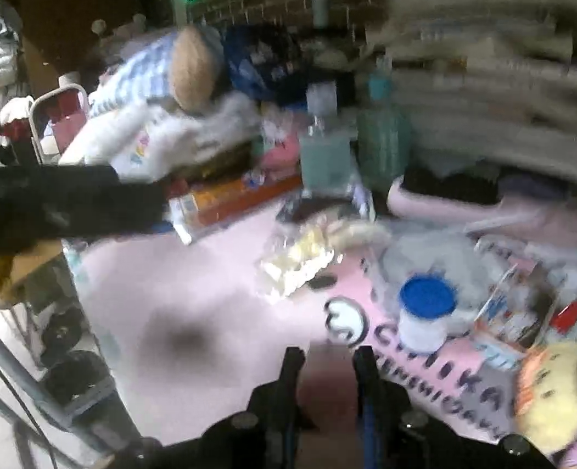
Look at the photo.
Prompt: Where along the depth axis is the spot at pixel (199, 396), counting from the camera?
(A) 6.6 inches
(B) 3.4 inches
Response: A

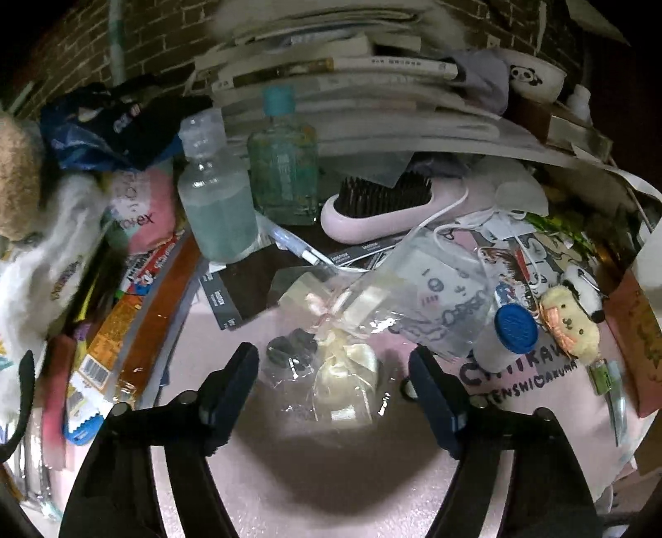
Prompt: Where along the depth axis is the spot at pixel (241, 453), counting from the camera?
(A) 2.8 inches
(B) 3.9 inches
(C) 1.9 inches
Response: B

